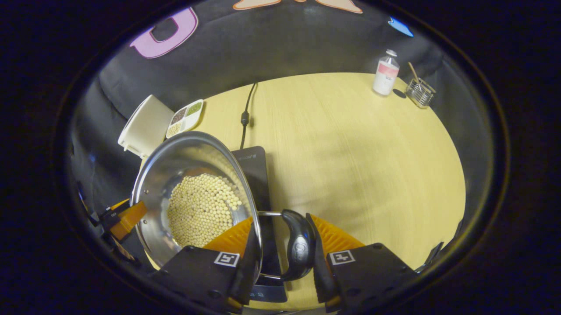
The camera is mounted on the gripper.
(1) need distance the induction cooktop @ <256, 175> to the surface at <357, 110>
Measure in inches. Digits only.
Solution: 11.7
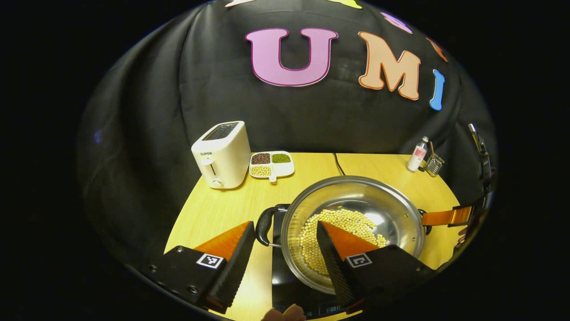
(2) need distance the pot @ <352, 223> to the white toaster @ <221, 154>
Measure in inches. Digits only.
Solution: 13.4
